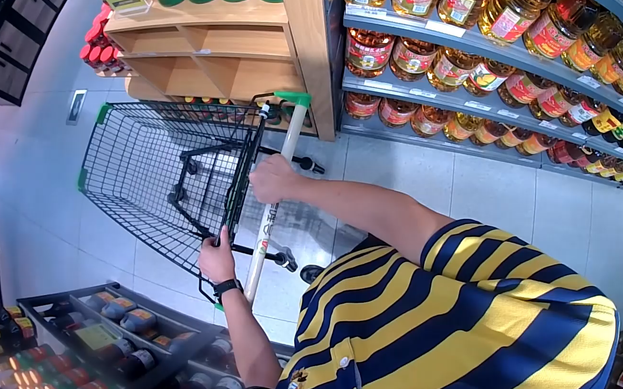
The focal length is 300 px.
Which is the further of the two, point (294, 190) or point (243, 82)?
point (243, 82)

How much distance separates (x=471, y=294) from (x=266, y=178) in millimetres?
441

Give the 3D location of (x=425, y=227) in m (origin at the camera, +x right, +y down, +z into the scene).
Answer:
(0.130, 0.040, 0.320)

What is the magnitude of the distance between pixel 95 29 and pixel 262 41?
856mm

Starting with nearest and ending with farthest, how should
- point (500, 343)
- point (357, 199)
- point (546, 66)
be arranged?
point (500, 343), point (357, 199), point (546, 66)

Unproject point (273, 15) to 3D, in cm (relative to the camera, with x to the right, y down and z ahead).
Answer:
(-9.4, -41.2, 58.6)

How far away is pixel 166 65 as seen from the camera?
1.091 metres

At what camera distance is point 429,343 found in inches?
8.25

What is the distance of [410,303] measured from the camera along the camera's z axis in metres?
0.287

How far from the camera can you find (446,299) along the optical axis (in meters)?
0.242

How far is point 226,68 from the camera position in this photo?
1096mm

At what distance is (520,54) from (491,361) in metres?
0.811

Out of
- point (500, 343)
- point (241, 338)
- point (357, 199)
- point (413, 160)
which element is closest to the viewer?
point (500, 343)

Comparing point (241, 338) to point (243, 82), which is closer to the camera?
point (241, 338)

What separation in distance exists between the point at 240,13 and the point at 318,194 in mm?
477

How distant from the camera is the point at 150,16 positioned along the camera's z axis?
2.024ft

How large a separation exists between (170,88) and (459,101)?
123.8cm

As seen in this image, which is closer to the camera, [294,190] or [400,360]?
[400,360]

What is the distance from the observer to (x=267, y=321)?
1454 millimetres

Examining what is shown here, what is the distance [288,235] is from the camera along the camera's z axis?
1.477 metres

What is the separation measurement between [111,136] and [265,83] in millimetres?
669

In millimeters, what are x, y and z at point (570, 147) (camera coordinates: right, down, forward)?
(1333, -204, 1065)

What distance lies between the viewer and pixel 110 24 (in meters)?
0.614
